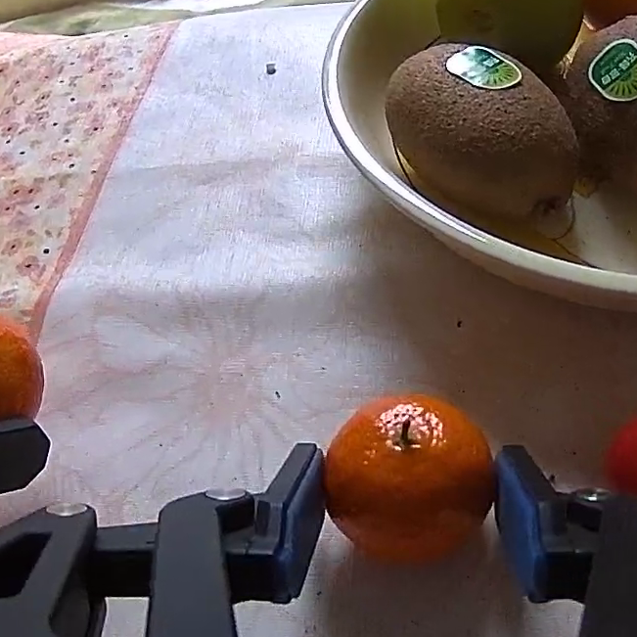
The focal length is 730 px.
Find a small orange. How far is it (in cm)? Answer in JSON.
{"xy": [406, 472], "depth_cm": 12.9}
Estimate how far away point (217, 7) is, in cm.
69.7
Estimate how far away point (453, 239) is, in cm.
17.7
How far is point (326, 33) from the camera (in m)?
0.30
